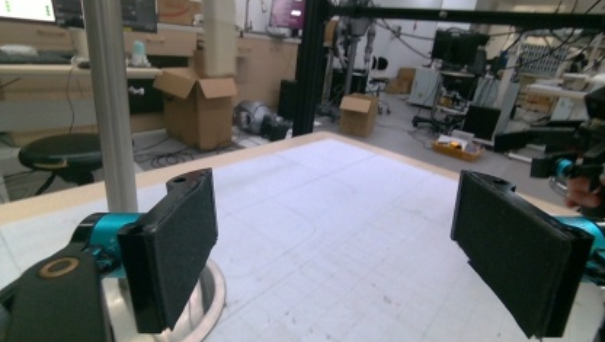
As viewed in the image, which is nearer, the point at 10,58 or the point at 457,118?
the point at 10,58

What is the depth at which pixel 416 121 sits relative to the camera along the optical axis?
3.625 metres

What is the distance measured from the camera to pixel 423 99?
398.9cm

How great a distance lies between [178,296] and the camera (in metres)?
0.071

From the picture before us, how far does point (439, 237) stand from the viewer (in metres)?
0.399

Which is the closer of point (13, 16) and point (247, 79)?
point (13, 16)

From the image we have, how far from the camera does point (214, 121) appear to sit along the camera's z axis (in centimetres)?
219.1

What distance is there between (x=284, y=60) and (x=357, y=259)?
10.140 feet

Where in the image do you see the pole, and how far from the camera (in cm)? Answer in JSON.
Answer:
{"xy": [111, 106], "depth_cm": 19.3}

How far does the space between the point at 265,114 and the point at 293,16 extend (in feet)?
5.026

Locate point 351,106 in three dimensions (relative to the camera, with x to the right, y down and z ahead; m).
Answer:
(0.447, -0.589, 2.894)

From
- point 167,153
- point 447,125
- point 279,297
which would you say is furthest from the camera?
point 447,125

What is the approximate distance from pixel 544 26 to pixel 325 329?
108.4cm

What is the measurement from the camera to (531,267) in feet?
0.222

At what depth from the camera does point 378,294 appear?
296 mm

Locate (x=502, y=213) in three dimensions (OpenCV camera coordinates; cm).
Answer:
(4.9, 1.0, 7.7)

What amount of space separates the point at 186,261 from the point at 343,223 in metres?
0.342

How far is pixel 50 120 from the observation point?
1.579 m
